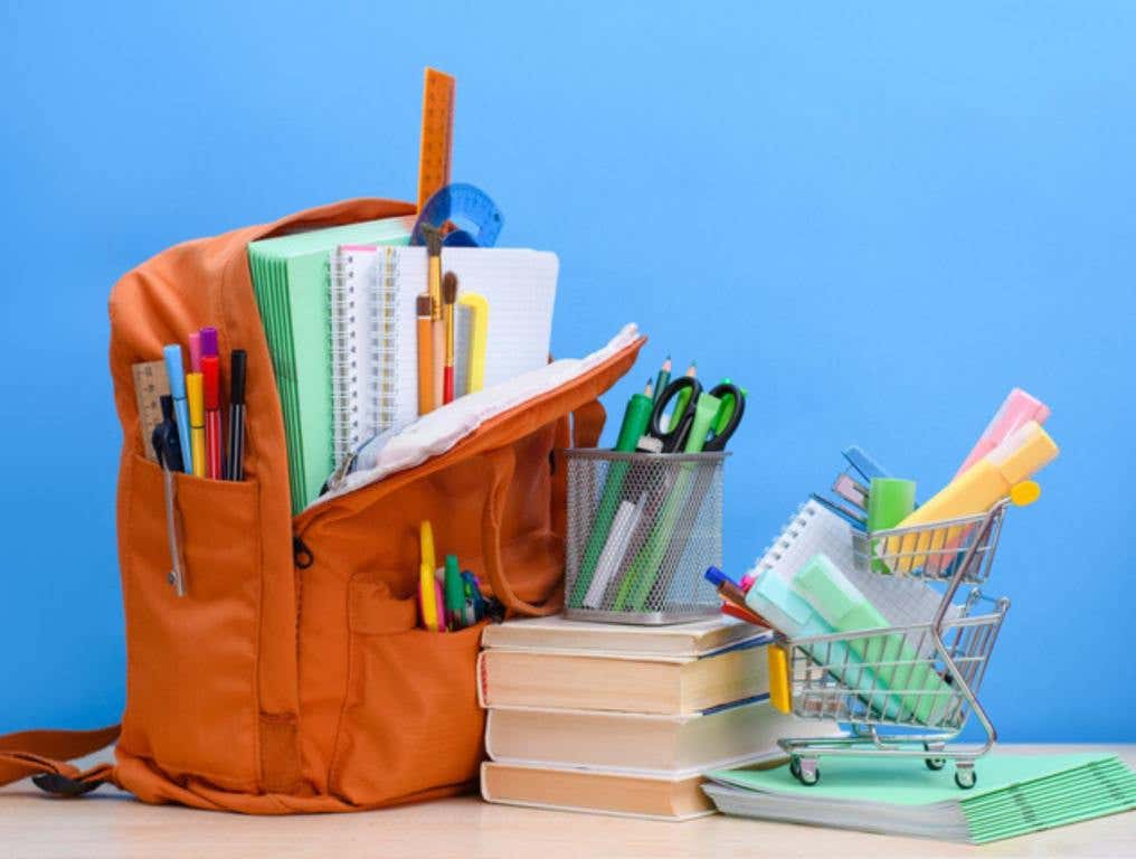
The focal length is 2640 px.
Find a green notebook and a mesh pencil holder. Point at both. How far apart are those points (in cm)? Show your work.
Green notebook: pixel (308, 338), depth ≈ 155.3 cm
Mesh pencil holder: pixel (642, 535), depth ≈ 160.0 cm
Difference across the image ≈ 23.0 cm
Depth difference = 160.0 − 155.3 = 4.7 cm
Total distance = √(difference across the image² + depth difference²) = √(23.0² + 4.7²) = 23.5 cm
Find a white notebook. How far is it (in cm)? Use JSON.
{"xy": [395, 330], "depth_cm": 157.1}
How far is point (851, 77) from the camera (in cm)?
184.4
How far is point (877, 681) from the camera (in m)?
1.526
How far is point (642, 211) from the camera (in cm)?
185.5
